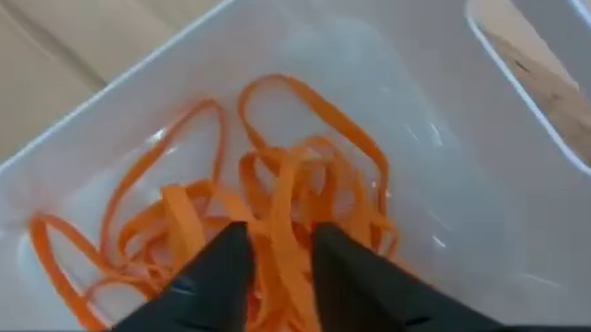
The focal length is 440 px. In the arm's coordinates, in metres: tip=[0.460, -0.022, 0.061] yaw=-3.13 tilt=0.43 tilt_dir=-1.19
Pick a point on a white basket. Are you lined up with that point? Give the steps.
White basket: pixel (536, 238)
Where the gripper would land: (295, 226)
Error right in the image ≈ 0.091 m
Error up in the image ≈ -0.005 m
Image right, in the arm's axes = (cos(yaw), sin(yaw)) = (cos(-3.13), sin(-3.13)) = (-1.000, -0.012)
Image up, in the arm's axes = (-sin(yaw), cos(yaw)) = (0.012, -1.000)
Move = error right × image right + error up × image up = 0.091 × (-1.000, -0.012) + (-0.005) × (0.012, -1.000) = (-0.091, 0.004) m
Goal = tip + move = (0.460, -0.022) + (-0.091, 0.004) = (0.369, -0.018) m
Length of the move = √((-0.091)² + 0.004²) = 0.091 m
Lined up (within 0.02 m)? 0.091 ≥ 0.02, so no
